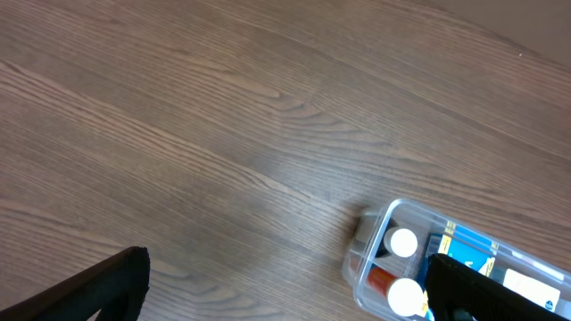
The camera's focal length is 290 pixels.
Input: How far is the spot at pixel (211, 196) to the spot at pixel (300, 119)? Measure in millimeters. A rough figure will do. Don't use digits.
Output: One hundred seventy millimetres.
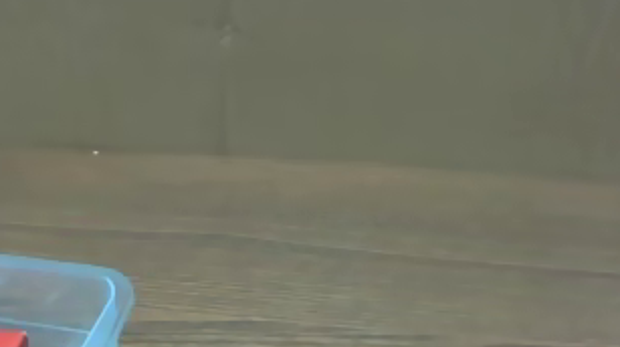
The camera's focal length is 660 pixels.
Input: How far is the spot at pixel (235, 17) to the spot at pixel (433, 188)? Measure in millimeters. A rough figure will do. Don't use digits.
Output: Two hundred thirty-three millimetres.
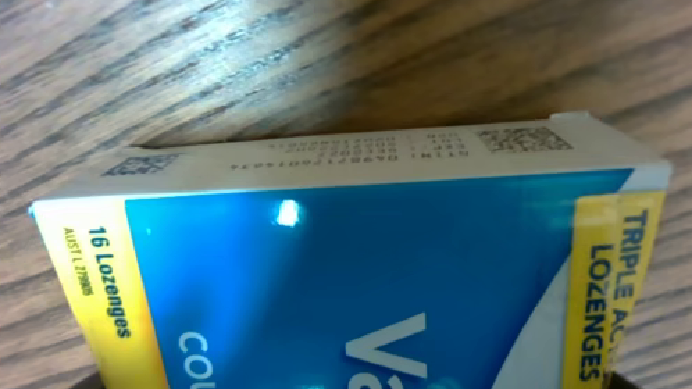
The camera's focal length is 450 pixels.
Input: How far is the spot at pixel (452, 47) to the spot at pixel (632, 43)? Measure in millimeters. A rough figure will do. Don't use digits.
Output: Twenty-nine millimetres.
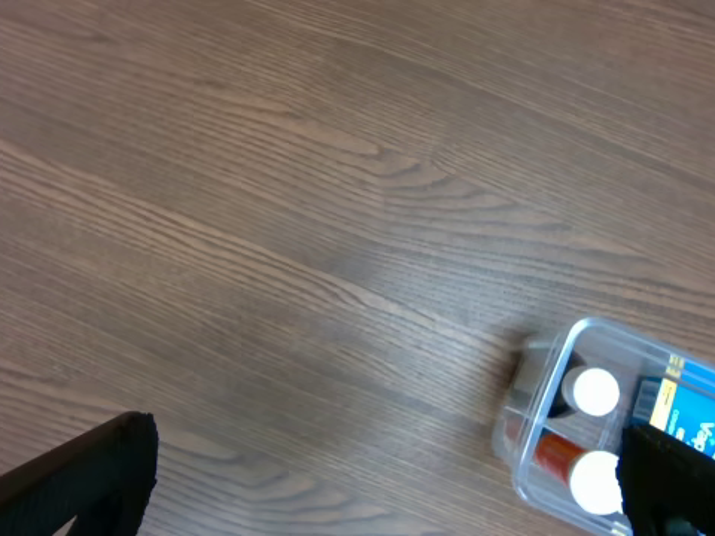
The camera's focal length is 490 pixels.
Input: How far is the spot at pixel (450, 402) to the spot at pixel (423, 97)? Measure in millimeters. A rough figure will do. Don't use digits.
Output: Two hundred seventy-two millimetres.
